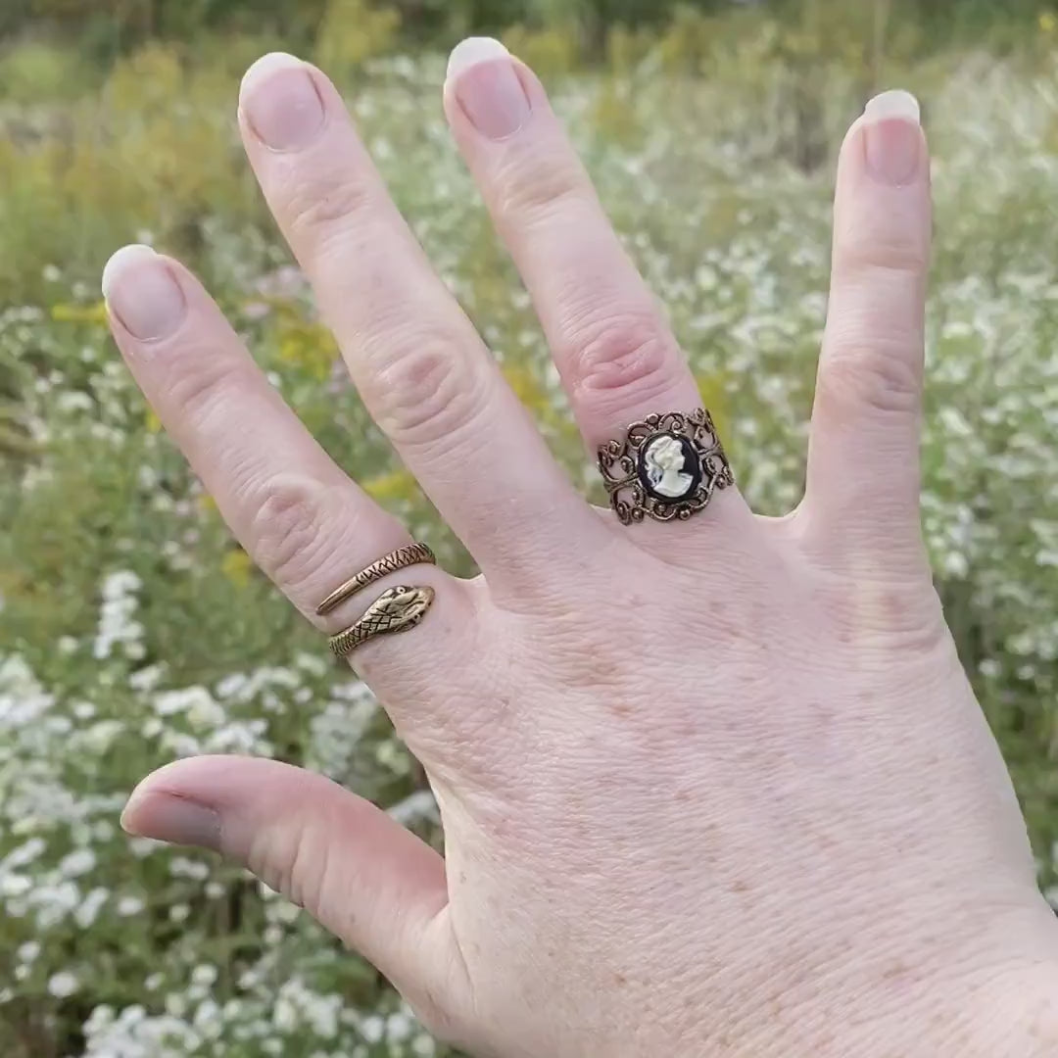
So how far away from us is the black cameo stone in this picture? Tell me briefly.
Roughly 25.0cm from the viewpoint.
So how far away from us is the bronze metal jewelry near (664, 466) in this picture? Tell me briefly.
Roughly 25.1cm from the viewpoint.
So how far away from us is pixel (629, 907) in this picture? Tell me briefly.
Roughly 23.6cm from the viewpoint.
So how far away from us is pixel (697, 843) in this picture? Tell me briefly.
Roughly 23.8cm from the viewpoint.
